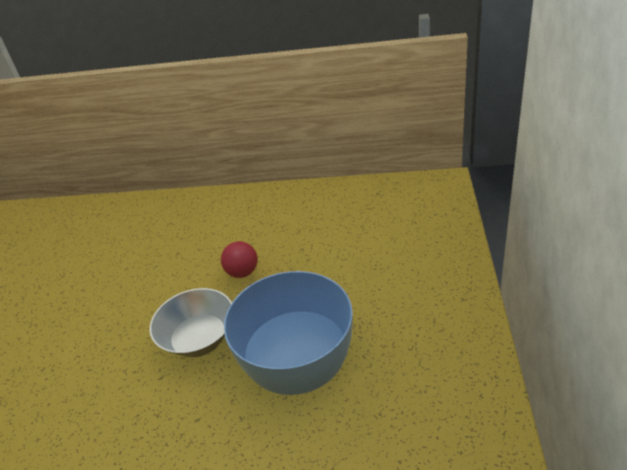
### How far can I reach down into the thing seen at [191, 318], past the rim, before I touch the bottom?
0.033 m.

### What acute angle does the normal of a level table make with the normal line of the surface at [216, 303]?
60°.

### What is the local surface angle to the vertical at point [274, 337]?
90°.

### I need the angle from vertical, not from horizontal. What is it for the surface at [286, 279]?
4°.

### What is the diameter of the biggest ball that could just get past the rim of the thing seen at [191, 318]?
0.113 m.

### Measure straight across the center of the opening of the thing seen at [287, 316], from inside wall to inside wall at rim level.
0.159 m.

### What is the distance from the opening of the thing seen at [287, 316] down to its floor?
0.066 m.

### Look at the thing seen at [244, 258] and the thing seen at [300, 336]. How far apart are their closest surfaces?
0.081 m.

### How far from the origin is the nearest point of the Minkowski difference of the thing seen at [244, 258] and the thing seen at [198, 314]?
0.050 m.

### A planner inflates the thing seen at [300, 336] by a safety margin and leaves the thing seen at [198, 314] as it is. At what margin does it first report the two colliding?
0.008 m.

